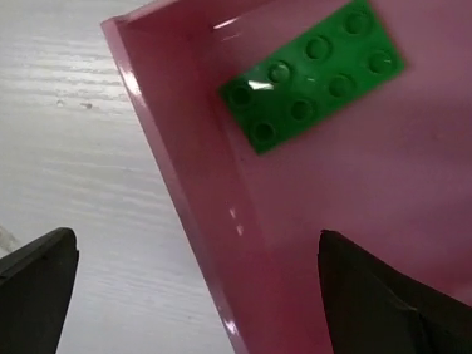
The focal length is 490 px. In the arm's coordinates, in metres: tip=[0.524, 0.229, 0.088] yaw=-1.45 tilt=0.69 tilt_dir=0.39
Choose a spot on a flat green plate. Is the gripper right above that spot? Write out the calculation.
Flat green plate: pixel (310, 73)
Going straight down, the gripper lands at: (213, 217)
Error right in the picture ≈ 0.030 m
Error up in the picture ≈ 0.050 m
Picture right, in the arm's axes = (cos(yaw), sin(yaw)) = (cos(-1.45), sin(-1.45)) = (0.121, -0.993)
Picture up, in the arm's axes = (-sin(yaw), cos(yaw)) = (0.993, 0.121)
Move = error right * picture right + error up * picture up = 0.030 * (0.121, -0.993) + 0.050 * (0.993, 0.121) = (0.053, -0.024) m
New position = tip + move = (0.524, 0.229) + (0.053, -0.024) = (0.577, 0.205) m
Distance to move = sqrt(0.053^2 + (-0.024)^2) = 0.058 m
Lined up (within 0.02 m)? 0.058 >= 0.02, so no
